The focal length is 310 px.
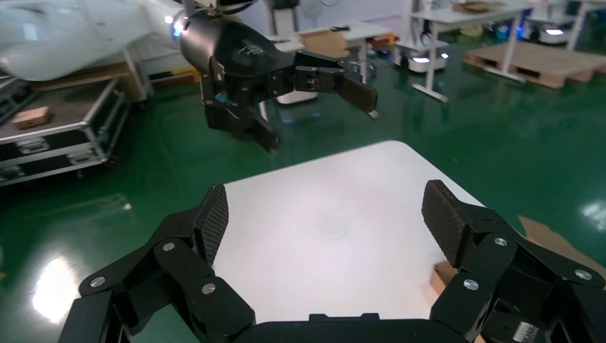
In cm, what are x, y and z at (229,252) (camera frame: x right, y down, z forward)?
(-16.6, 17.0, 68.2)

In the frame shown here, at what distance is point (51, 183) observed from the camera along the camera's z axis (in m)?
2.48

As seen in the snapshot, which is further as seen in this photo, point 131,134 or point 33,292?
point 131,134

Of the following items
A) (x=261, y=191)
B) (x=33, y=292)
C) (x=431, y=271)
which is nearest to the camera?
(x=431, y=271)

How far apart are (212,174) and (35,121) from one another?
50.81 inches

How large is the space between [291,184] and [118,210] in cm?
176.1

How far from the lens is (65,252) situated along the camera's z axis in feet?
5.97

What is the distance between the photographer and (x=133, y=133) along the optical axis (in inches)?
123.36

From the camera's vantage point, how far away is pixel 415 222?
68.9 centimetres

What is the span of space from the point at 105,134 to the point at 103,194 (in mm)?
518

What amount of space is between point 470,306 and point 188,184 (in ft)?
7.88

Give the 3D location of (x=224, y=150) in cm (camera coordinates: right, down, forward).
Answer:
(-69.4, -21.1, 267.1)

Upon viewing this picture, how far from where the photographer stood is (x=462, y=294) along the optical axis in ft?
0.26

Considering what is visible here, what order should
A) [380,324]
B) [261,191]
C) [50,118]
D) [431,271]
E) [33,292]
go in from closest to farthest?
[380,324] < [431,271] < [261,191] < [33,292] < [50,118]

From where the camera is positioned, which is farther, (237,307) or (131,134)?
(131,134)

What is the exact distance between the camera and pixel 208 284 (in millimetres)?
83

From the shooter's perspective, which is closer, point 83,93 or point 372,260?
point 372,260

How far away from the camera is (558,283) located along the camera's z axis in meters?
0.09

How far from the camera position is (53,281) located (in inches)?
65.03

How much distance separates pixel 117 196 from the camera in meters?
2.24

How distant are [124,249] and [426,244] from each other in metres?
1.77

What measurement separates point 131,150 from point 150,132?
340mm

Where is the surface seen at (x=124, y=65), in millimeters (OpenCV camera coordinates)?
(-1919, -1167, 3290)
